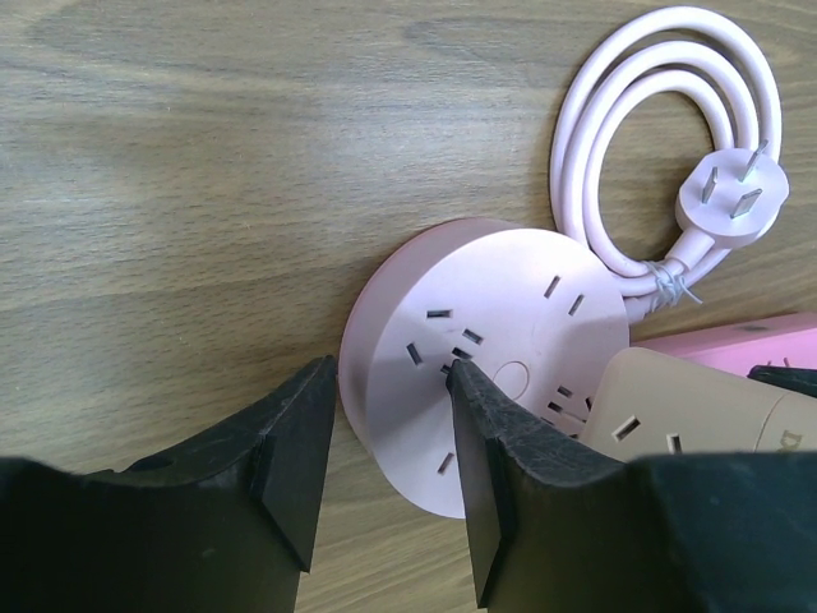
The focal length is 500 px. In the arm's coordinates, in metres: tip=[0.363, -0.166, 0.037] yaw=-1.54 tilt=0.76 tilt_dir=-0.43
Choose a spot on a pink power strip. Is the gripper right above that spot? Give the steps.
Pink power strip: pixel (775, 341)
Going straight down, the gripper lands at: (392, 368)
Gap right in the picture: about 0.175 m
Gap up in the picture: about -0.011 m (measured in the arm's xy plane; from this camera angle, the point appears above the landing spot)
Picture right, in the arm's axes = (cos(yaw), sin(yaw)) = (cos(-1.54), sin(-1.54)) = (0.031, -1.000)
Picture up, in the arm's axes = (-sin(yaw), cos(yaw)) = (1.000, 0.031)
Move = gap right * picture right + gap up * picture up = 0.175 * (0.031, -1.000) + (-0.011) * (1.000, 0.031) = (-0.006, -0.175) m
Target = tip + move = (0.363, -0.166) + (-0.006, -0.175) = (0.357, -0.341) m
Distance to move = sqrt((-0.006)^2 + (-0.175)^2) = 0.175 m
Lined up (within 0.02 m)? 0.175 >= 0.02, so no
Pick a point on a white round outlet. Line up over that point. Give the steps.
White round outlet: pixel (506, 296)
Going straight down, the gripper lands at: (392, 368)
Gap right in the picture: about 0.036 m
Gap up in the picture: about 0.020 m
Picture right, in the arm's axes = (cos(yaw), sin(yaw)) = (cos(-1.54), sin(-1.54)) = (0.031, -1.000)
Picture up, in the arm's axes = (-sin(yaw), cos(yaw)) = (1.000, 0.031)
Move = gap right * picture right + gap up * picture up = 0.036 * (0.031, -1.000) + 0.020 * (1.000, 0.031) = (0.021, -0.035) m
Target = tip + move = (0.363, -0.166) + (0.021, -0.035) = (0.384, -0.201) m
Distance to move = sqrt(0.021^2 + (-0.035)^2) = 0.041 m
Already lined up (within 0.02 m)? 0.041 >= 0.02, so no
